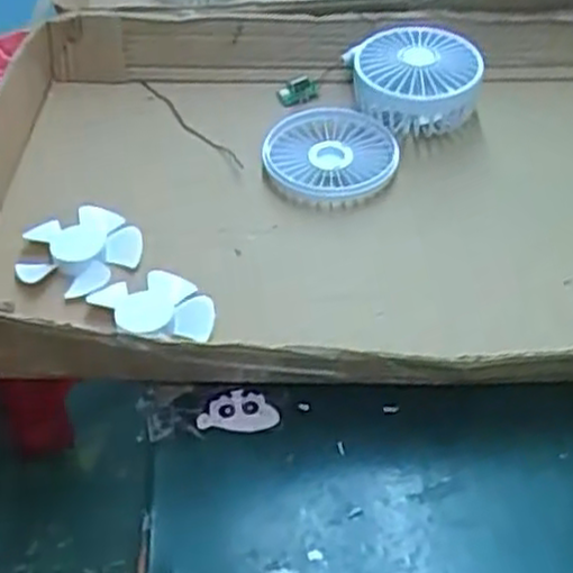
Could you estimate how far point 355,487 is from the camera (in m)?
0.403

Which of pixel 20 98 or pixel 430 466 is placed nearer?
pixel 430 466

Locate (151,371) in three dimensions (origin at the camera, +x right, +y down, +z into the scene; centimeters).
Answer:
(-6.7, 4.2, 42.9)

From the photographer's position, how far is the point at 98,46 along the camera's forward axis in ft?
2.022

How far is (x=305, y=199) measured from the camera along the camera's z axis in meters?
0.543

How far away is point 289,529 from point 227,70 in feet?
1.216

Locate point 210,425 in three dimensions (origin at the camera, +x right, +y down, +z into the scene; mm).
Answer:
(-38, 69, 433)

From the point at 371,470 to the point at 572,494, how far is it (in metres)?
0.092

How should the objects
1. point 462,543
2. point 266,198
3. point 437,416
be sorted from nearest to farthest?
point 462,543, point 437,416, point 266,198

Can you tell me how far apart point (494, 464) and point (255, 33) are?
371 mm

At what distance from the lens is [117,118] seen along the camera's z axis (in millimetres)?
622

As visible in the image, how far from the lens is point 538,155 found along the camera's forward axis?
2.053 ft

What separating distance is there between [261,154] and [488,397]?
0.229m

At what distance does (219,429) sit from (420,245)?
0.278 meters

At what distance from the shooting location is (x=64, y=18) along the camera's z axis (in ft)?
1.967

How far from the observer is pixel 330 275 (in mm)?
651

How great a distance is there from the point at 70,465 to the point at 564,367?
1015 mm

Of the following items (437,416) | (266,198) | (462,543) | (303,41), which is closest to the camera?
(462,543)

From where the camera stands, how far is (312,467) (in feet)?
1.350

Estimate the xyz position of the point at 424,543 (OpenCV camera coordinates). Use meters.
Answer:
(0.061, 0.113, 0.381)

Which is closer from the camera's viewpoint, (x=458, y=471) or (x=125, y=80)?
(x=458, y=471)

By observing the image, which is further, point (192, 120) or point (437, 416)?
point (192, 120)

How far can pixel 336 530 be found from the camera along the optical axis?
38.7cm
